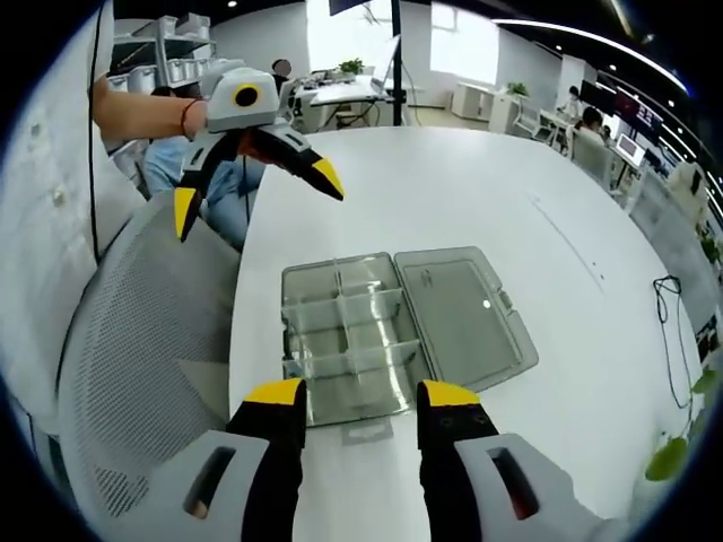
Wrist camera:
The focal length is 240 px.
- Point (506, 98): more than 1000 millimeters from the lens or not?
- Yes
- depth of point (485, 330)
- Roughly 215 millimeters
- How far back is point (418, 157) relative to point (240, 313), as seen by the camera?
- Roughly 254 millimeters
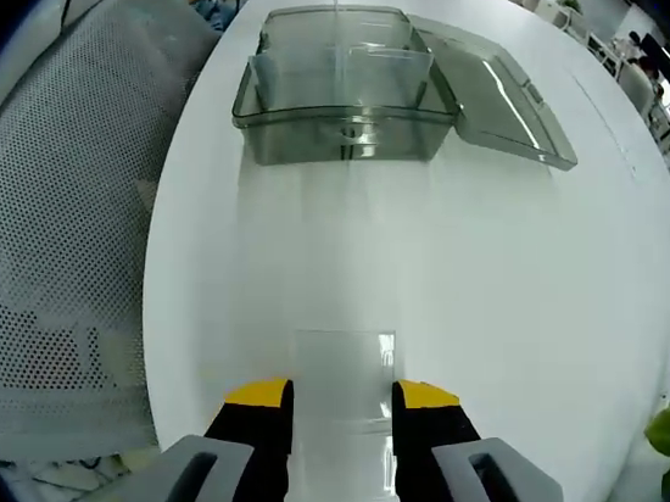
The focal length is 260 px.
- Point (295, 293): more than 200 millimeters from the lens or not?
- No
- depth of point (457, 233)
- Roughly 136 millimeters
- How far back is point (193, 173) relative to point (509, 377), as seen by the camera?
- Roughly 39 millimeters
